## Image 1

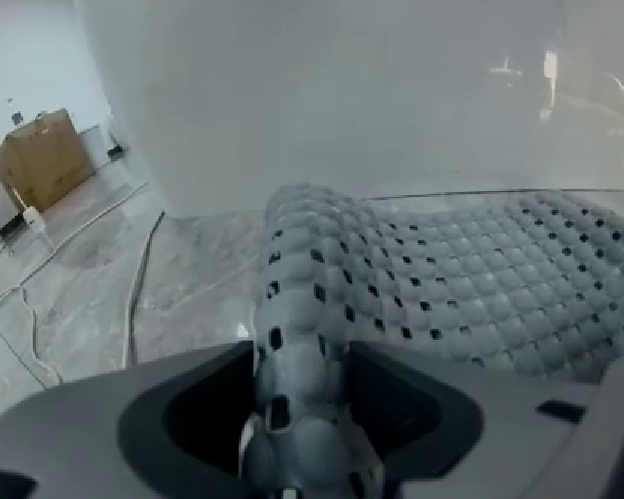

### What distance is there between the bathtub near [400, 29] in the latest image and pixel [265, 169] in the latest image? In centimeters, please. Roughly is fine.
I get 25 centimeters.

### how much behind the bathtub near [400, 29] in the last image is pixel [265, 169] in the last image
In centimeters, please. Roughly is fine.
Estimated 14 centimeters.

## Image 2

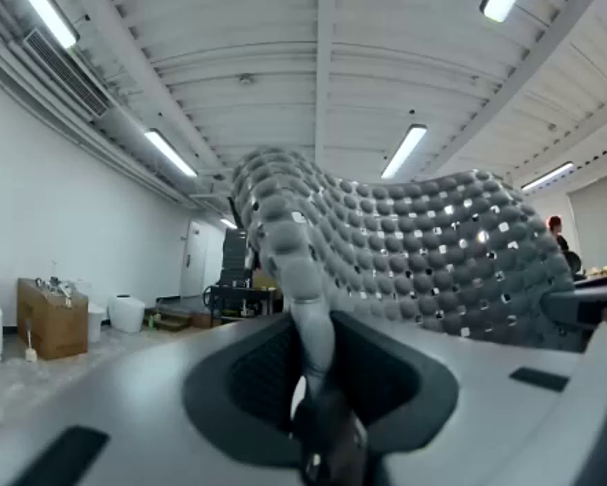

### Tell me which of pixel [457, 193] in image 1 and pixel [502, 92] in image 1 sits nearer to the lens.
Pixel [502, 92] in image 1 is nearer the lens.

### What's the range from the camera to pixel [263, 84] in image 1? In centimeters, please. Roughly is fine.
Close to 23 centimeters.

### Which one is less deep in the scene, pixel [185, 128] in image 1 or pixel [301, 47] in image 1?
That's pixel [301, 47] in image 1.

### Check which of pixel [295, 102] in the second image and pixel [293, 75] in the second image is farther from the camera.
It's pixel [295, 102] in the second image.

